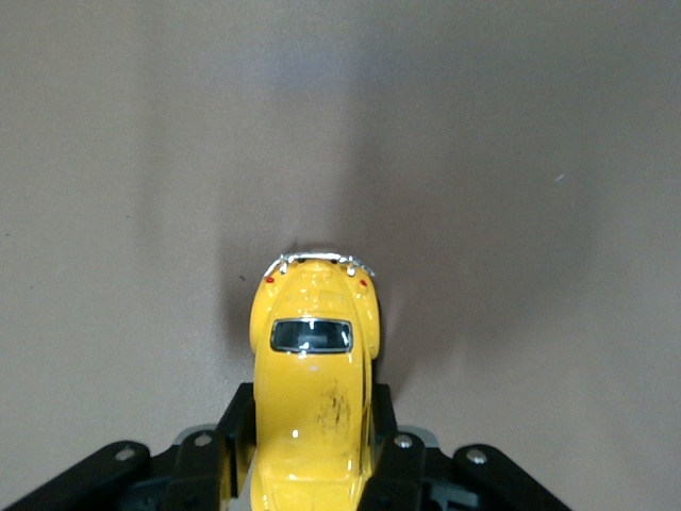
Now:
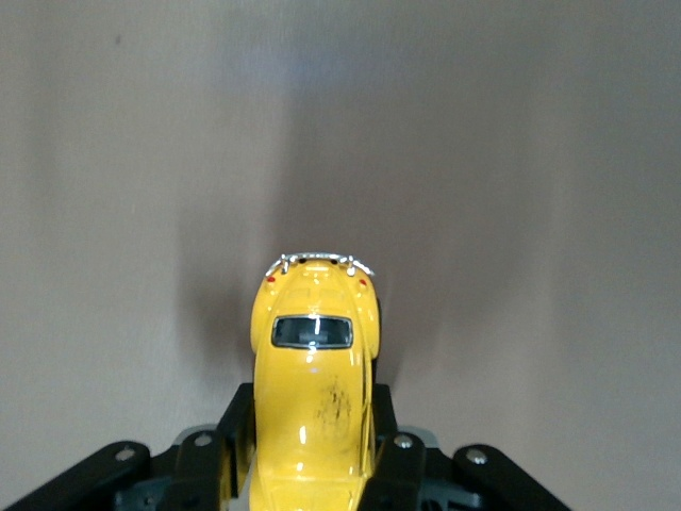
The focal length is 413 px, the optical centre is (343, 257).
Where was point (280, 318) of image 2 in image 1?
moved
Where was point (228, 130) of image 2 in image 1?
out of view
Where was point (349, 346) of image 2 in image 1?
moved
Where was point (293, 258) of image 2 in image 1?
moved
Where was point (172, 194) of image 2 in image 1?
out of view
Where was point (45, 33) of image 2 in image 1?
out of view
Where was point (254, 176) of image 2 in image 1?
out of view
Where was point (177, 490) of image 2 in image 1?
on the gripper
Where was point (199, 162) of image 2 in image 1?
out of view
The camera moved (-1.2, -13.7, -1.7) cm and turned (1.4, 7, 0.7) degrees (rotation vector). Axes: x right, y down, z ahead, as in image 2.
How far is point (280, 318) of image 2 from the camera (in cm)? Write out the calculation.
Match in image 1: it moved, so can't triangulate
Depth by eye ≈ 13.0 cm
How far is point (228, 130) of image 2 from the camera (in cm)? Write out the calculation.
Match in image 1: out of view, so can't triangulate
Depth by eye ≈ 14.9 cm
